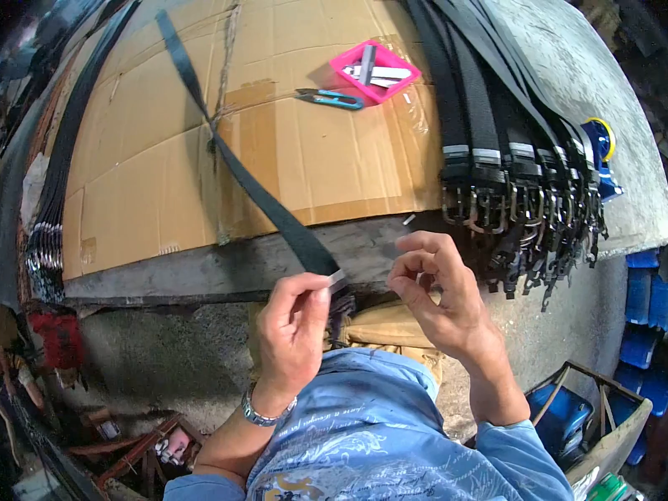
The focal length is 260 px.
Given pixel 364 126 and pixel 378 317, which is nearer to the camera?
pixel 364 126

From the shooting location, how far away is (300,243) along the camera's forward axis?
0.26 m

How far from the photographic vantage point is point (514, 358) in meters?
1.02

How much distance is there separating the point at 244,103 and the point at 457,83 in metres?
0.32

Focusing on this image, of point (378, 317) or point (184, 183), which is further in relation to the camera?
point (378, 317)

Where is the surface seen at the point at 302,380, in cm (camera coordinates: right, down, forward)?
(-3.2, 12.8, 23.1)

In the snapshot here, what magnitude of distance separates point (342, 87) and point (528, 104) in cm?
27.5

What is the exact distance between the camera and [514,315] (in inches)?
40.19

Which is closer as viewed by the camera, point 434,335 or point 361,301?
point 434,335

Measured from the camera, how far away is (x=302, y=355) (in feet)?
0.74

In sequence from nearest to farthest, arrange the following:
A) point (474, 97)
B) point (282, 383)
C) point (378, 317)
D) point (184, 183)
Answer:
1. point (282, 383)
2. point (474, 97)
3. point (184, 183)
4. point (378, 317)

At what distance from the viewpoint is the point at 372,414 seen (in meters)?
0.28

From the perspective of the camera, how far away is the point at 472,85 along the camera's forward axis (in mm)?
275

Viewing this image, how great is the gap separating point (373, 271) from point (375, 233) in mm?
49

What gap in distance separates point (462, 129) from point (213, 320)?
4.105ft

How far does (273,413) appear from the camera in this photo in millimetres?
233

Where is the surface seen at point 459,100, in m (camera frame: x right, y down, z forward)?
(0.176, -0.213, 0.287)

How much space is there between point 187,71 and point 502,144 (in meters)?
0.54

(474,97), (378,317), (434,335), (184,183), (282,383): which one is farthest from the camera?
(378,317)

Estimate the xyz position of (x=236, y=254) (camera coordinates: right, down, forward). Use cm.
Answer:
(-13.4, 0.5, 33.8)

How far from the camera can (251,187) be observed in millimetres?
297

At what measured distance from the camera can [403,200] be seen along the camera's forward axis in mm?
311

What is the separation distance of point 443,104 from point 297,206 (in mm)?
255
